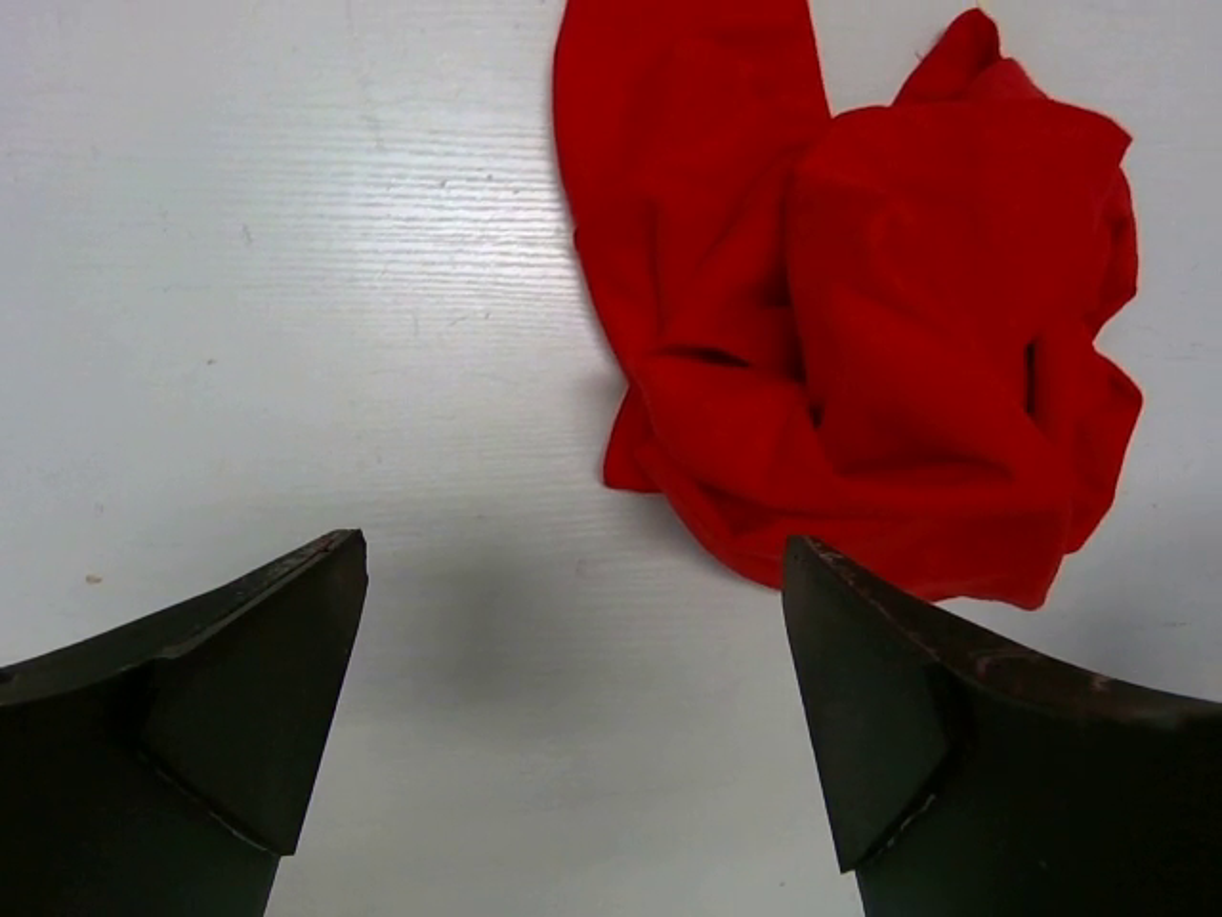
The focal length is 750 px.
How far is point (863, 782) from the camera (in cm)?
10.3
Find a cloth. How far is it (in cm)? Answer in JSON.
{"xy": [854, 306], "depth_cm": 22.5}
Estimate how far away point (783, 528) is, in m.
0.247
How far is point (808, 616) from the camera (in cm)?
12.9
